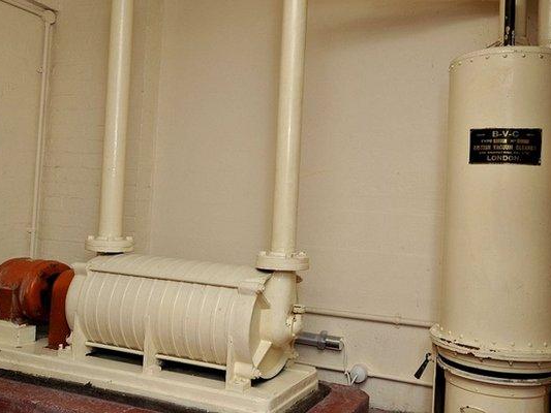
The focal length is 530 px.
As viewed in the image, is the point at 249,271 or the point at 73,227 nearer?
the point at 249,271

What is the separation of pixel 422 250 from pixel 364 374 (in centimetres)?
64

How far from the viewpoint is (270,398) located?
1856 millimetres

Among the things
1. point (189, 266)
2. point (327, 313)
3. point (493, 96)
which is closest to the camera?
point (493, 96)

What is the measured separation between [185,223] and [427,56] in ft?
4.95

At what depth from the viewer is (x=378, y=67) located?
8.29ft

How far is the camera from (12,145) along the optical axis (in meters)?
2.83

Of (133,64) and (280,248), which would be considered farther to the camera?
(133,64)

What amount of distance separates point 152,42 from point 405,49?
139cm

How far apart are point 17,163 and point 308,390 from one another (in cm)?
192

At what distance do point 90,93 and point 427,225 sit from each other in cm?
193

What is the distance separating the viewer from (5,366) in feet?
7.37

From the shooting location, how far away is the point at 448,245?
1956mm

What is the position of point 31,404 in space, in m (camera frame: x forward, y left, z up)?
(1.92, 0.87, -0.70)

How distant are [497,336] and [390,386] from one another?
0.81 m

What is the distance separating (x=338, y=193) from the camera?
259cm

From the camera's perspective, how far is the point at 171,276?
2111mm

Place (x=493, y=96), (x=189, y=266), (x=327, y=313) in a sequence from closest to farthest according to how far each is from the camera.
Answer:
(x=493, y=96) < (x=189, y=266) < (x=327, y=313)

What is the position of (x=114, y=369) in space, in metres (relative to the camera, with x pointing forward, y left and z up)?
(2.09, 0.62, -0.63)

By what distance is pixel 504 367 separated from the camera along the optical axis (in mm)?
1779

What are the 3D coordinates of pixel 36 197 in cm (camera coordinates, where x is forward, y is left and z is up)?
(296, 131, 5)

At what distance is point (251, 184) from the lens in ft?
9.12

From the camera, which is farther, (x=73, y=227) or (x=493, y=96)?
(x=73, y=227)
